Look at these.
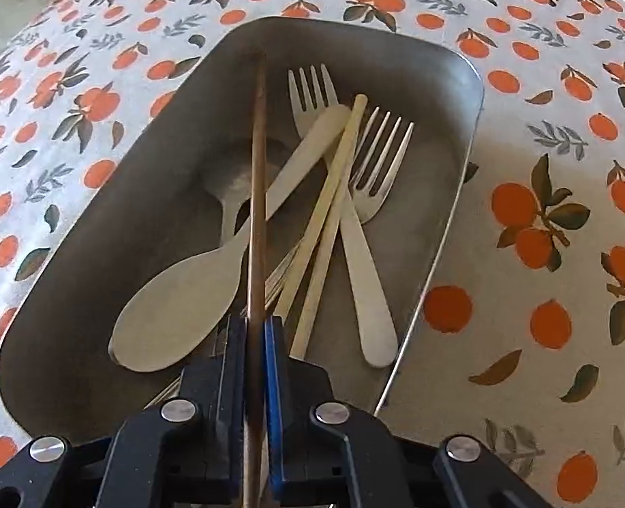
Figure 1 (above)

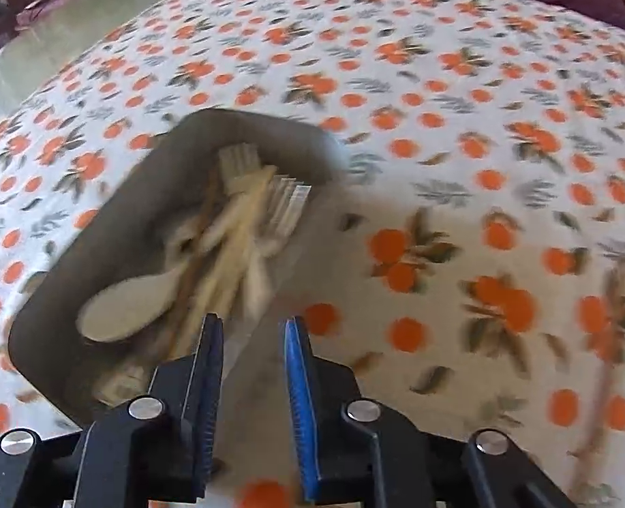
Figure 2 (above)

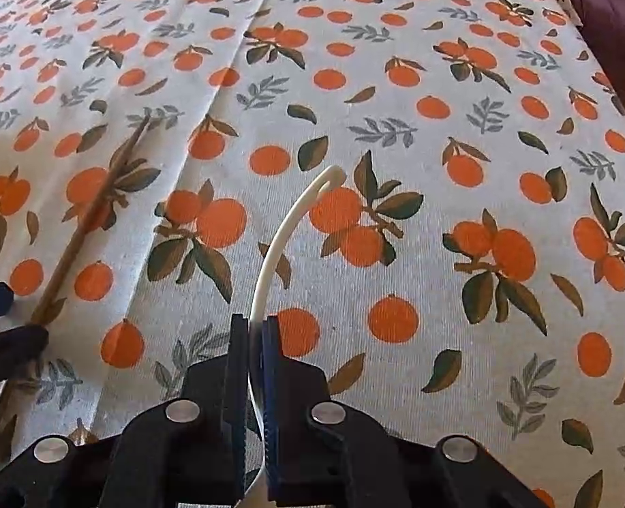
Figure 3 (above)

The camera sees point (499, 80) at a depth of 250 mm.
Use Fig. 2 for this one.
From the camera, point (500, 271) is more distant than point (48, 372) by 39 mm.
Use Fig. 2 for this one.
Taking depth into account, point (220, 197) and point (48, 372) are 165 mm apart.
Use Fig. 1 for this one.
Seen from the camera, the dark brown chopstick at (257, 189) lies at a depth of 156 mm.
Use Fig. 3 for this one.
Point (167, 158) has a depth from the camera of 216 mm.
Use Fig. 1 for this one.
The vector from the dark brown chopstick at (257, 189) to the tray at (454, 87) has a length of 99 mm.
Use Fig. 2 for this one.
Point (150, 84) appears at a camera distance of 406 mm.
